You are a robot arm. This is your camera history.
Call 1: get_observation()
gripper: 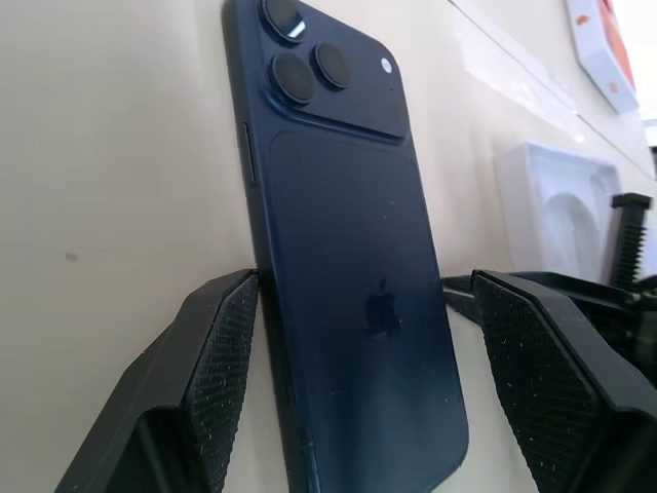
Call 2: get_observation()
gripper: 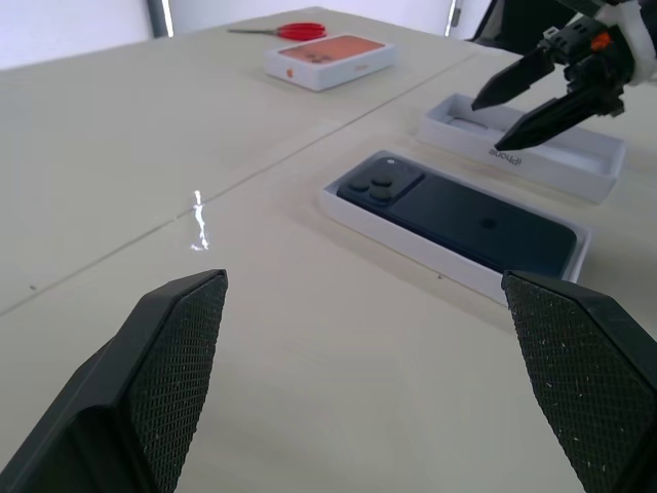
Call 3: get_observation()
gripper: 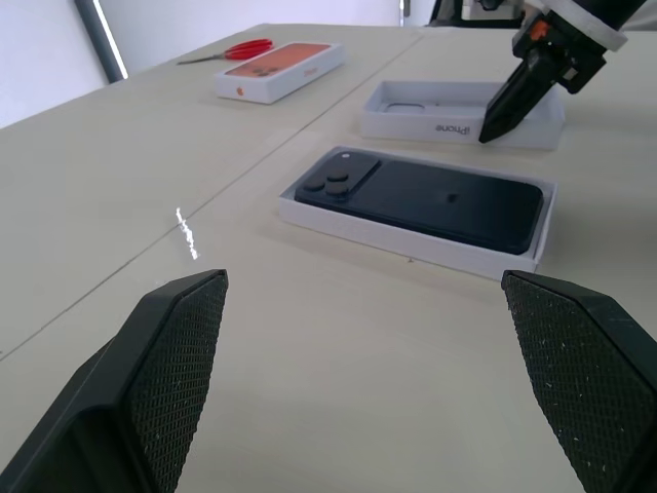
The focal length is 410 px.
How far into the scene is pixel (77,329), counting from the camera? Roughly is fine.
235 mm.
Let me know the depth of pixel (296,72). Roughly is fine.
506 mm.
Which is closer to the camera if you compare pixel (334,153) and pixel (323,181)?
Pixel (323,181).
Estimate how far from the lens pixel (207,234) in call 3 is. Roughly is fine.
292 mm.
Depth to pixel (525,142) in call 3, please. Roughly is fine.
336 mm.
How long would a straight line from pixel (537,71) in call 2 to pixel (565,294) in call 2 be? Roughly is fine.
330 mm.
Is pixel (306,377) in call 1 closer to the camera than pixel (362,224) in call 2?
Yes.
